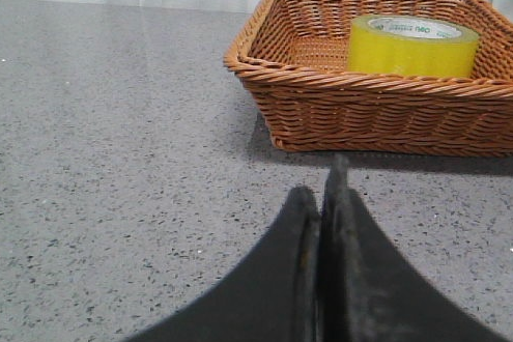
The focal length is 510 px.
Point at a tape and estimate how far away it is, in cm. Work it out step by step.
Location: (406, 46)
Opposite edges: (349, 41), (476, 50)
Apparent size = sqrt((476 - 349)^2 + (50 - 41)^2) = 127 px
True size: about 10.6 cm
Depth = focal length * true size / apparent size = 510 * 10.6 / 127 = 42.6 cm
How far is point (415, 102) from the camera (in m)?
0.311
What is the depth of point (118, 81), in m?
0.468
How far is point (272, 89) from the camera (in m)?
0.310
